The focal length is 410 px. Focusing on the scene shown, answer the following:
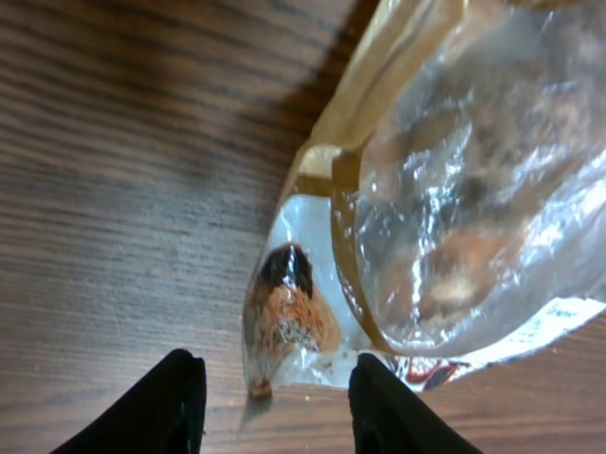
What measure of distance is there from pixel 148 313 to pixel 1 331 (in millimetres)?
49

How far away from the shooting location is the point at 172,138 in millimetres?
106

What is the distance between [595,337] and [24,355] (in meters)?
0.23

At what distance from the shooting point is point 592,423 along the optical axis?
0.773 feet

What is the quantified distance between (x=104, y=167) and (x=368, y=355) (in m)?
0.08

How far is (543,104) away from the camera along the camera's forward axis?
0.09 metres

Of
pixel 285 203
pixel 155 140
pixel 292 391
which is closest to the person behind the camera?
pixel 285 203

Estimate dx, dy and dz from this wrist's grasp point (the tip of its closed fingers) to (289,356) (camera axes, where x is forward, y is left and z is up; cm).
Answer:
(0.7, -0.4, 0.2)

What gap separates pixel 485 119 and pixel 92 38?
0.09m

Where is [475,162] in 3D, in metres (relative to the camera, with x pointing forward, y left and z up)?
(0.089, -0.036, 0.014)

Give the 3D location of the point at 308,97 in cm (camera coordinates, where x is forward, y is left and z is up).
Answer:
(10.7, -0.1, 3.4)

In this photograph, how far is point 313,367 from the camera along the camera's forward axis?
0.342ft

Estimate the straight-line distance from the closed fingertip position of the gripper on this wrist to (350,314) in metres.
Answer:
0.02

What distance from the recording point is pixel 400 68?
0.09 metres

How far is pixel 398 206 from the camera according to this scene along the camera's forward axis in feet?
0.29

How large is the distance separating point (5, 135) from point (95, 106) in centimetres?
2.4

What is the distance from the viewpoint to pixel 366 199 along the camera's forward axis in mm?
85

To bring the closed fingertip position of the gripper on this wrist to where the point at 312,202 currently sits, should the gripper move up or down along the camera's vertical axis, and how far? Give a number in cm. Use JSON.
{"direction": "up", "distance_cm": 3.9}

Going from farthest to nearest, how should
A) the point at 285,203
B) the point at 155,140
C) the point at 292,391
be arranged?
the point at 292,391 > the point at 155,140 > the point at 285,203

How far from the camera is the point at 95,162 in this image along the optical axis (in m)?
0.10

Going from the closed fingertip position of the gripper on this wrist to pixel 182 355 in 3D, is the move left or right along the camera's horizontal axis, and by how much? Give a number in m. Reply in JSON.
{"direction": "left", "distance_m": 0.019}

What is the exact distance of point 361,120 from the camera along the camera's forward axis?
86mm

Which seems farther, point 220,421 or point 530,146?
point 220,421

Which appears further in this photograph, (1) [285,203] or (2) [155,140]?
(2) [155,140]

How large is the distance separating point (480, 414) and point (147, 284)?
17.8 cm

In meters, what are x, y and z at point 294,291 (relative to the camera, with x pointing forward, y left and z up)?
(0.092, 0.002, -0.015)
